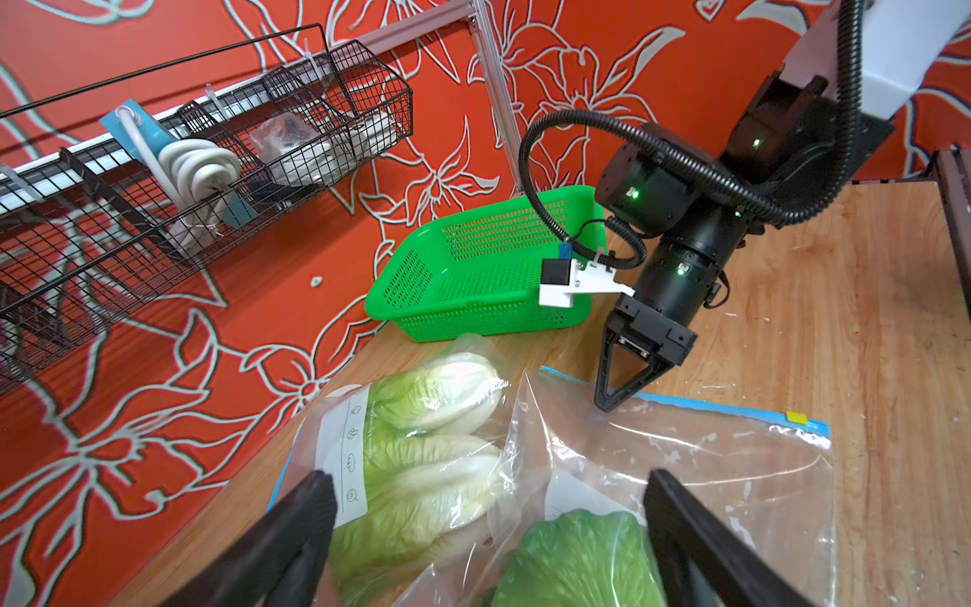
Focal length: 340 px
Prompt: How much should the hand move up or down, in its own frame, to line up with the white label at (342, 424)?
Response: down by 7.1 inches

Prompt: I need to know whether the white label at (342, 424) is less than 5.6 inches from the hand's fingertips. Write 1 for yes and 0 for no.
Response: 0

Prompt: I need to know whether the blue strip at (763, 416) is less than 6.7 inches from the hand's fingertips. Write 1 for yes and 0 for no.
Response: 0

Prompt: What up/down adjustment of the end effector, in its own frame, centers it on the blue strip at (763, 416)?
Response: down by 5.9 inches

